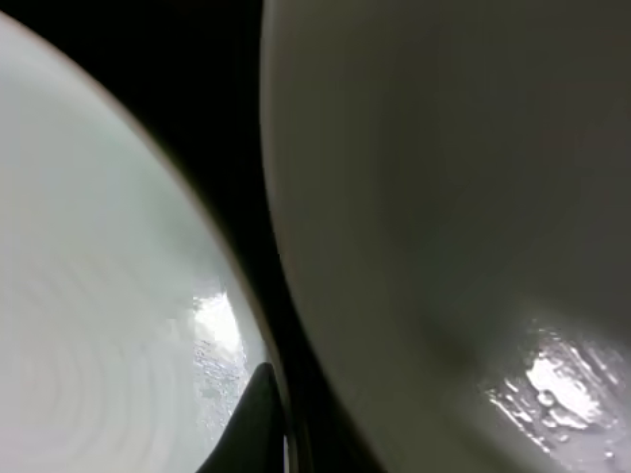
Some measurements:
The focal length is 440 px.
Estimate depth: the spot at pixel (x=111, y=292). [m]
It's roughly 0.111 meters from the lens.
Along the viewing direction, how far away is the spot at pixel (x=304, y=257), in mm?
It's 100 millimeters away.
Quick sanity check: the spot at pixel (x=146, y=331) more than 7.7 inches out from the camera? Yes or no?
no
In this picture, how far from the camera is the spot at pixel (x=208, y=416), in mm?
About 114 millimeters.
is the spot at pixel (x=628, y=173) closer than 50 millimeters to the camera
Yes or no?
no
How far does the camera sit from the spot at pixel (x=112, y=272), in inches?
It's 4.3 inches away.
